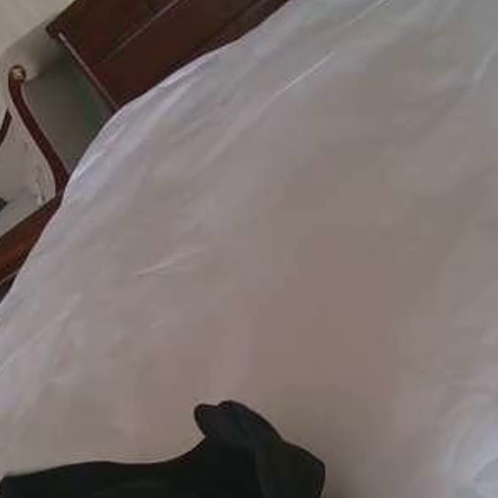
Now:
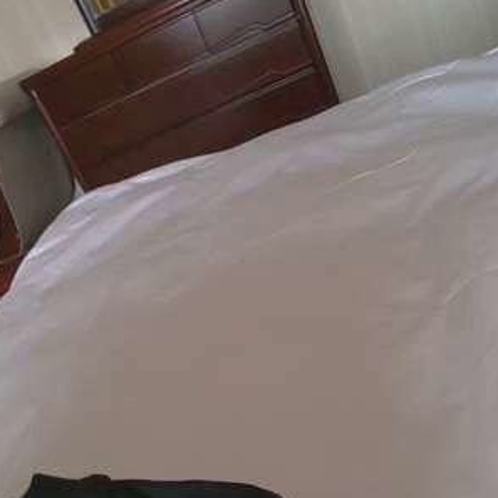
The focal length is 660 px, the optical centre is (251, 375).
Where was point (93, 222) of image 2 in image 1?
[125, 131]
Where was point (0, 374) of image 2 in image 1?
[50, 280]
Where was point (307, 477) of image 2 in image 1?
[337, 277]
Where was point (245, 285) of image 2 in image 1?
[270, 134]
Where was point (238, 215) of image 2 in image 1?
[261, 78]
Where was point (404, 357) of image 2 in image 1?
[433, 144]
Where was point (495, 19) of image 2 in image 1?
out of view
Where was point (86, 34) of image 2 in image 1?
out of view
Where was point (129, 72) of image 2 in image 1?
out of view
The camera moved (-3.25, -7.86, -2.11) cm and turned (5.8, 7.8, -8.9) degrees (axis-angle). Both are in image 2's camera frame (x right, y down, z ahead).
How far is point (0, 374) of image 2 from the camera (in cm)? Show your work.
Same point in image 1: (50, 280)
Lens distortion: small
With the camera's turn undone = (50, 280) rotated by (-5.8, -7.8, 8.9) degrees = (-37, 306)
Parallax in y = 306 - 374 = -68 px
Pixels from centre = 306 - 375 = -69 px
Depth = (focal length * move down - pixels from centre * move ahead) / parallax = (660 * (-7.86) - (-69) * (-2.11)) / (-68) = (-5187.6 - 145.59) / (-68) = -5333.19 / (-68) = 78.4 cm
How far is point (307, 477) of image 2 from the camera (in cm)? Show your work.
Same point in image 1: (337, 277)
Lens distortion: small
With the camera's turn undone = (337, 277) rotated by (-5.8, -7.8, 8.9) degrees = (255, 352)
Parallax in y = 352 - 477 = -125 px
Pixels from centre = 352 - 375 = -23 px
Depth = (focal length * move down - pixels from centre * move ahead) / parallax = (660 * (-7.86) - (-23) * (-2.11)) / (-125) = (-5187.6 - 48.53) / (-125) = -5236.13 / (-125) = 41.9 cm
